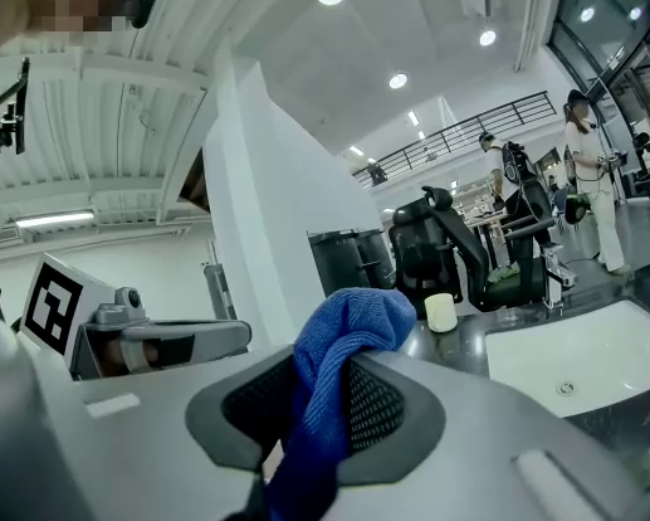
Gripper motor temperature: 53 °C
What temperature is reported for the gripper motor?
The gripper motor temperature is reported as 53 °C.
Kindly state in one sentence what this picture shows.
The picture shows a gripper holding a piece of fabric beside a sink in a spacious indoor workspace, with people in the background.
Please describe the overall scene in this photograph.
A blue cloth is held by a grey and black gripper in the foreground, with a white sink set into a dark countertop to the right. Behind it are a black office chair, a white column and two people standing in a bright indoor space. An upper level with a railing and several ceiling lights are also visible.
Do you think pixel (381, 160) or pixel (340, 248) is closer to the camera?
pixel (340, 248)
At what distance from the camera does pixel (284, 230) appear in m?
0.80
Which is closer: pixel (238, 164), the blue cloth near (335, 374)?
blue cloth near (335, 374)
